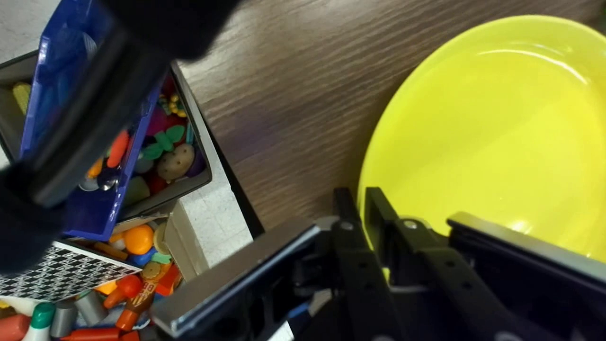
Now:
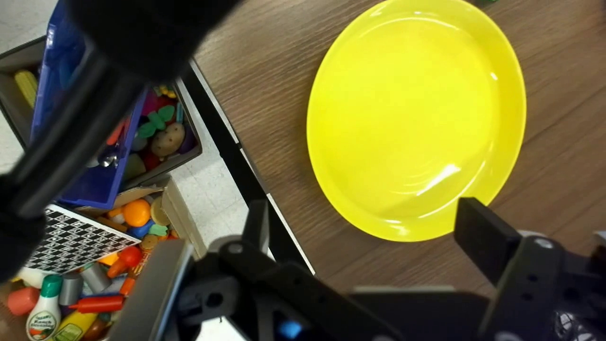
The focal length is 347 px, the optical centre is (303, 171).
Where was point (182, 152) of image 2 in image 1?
[191, 176]
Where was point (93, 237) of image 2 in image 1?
[88, 267]
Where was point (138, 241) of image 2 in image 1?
[138, 270]
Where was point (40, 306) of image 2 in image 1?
[29, 338]
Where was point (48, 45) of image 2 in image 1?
[40, 60]
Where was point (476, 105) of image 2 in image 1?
[582, 168]
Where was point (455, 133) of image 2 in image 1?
[551, 205]
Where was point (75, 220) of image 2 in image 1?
[68, 252]
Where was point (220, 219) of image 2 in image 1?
[229, 246]
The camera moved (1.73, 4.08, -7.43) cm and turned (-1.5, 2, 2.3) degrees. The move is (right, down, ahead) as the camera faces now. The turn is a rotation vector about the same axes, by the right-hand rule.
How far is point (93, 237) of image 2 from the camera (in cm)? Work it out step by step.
Match in image 1: (88, 267)
Lens distortion: small
Without the rotation = (88, 267) rotated by (1.5, -2, -2.3) degrees = (76, 268)
Disparity in y = 268 − 237 = 31 px
Pixels from centre = 268 − 171 = 97 px
Depth = (focal length × move down − pixels from centre × move ahead) ÷ disparity = (347 × 4.08 − 97 × (-7.43)) ÷ 31 = (1415.76 − (-720.71)) ÷ 31 = 2136.47 ÷ 31 = 68.9 cm
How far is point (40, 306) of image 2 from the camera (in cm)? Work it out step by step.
Match in image 1: (29, 338)
Lens distortion: small
Without the rotation = (29, 338) rotated by (1.5, -2, -2.3) degrees = (19, 343)
Disparity in y = 343 − 306 = 37 px
Pixels from centre = 343 − 171 = 172 px
Depth = (focal length × move down − pixels from centre × move ahead) ÷ disparity = (347 × 4.08 − 172 × (-7.43)) ÷ 37 = (1415.76 − (-1277.96)) ÷ 37 = 2693.72 ÷ 37 = 72.8 cm
